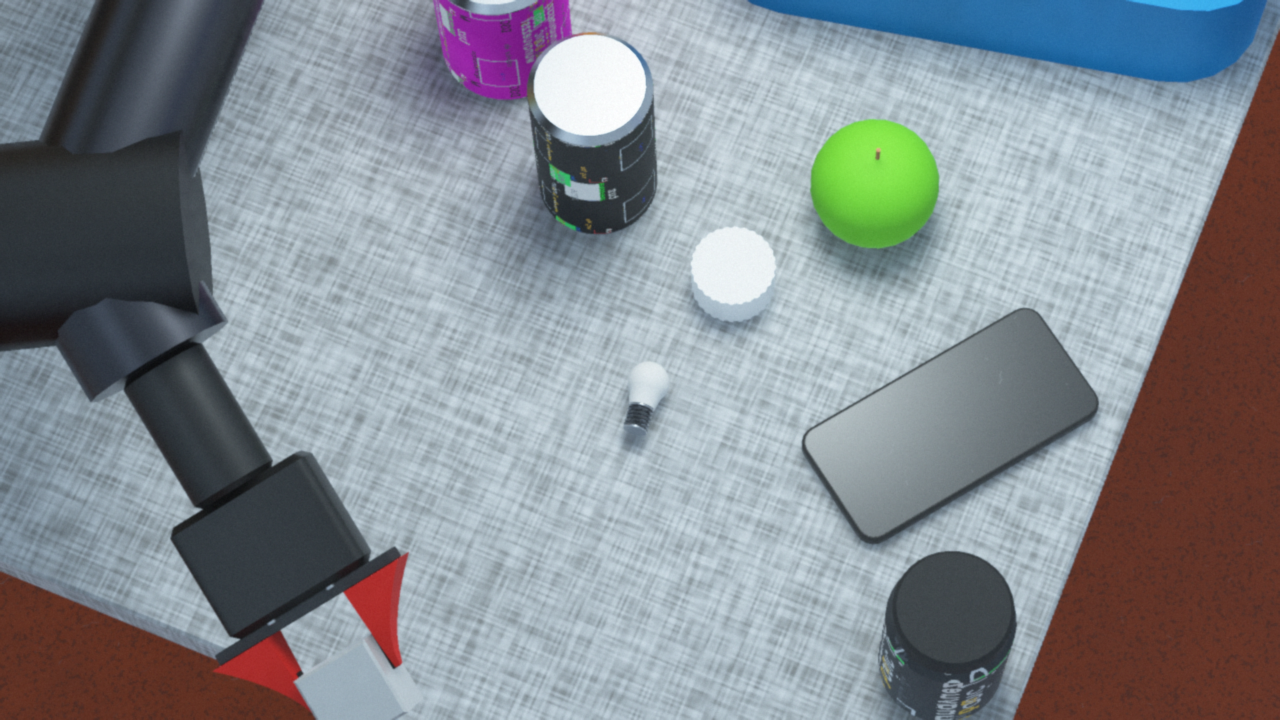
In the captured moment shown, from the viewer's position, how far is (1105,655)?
253.9cm

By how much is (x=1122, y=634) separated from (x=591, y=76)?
1126 millimetres

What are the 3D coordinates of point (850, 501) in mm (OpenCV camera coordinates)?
(112, 75, 1607)

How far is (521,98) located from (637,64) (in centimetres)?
14.2

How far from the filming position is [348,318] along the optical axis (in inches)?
65.42

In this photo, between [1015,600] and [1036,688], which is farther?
[1036,688]

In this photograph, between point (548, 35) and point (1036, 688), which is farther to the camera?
point (1036, 688)

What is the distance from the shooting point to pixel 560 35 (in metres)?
1.672

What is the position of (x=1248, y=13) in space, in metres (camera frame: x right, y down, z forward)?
(0.331, -0.189, 1.648)

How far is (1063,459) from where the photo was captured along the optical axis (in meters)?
1.621

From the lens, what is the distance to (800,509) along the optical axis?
1615 mm

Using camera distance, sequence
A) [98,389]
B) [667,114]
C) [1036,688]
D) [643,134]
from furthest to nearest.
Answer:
[1036,688] > [667,114] > [643,134] > [98,389]

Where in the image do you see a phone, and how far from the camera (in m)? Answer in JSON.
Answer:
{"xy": [949, 425], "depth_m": 1.621}

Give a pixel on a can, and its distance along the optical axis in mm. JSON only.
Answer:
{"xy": [593, 132], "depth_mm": 1564}

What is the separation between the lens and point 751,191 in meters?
1.684

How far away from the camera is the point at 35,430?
1642 mm

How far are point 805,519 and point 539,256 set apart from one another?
0.211 m

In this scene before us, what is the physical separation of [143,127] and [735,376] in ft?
1.211

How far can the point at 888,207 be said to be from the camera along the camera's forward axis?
1.617 meters
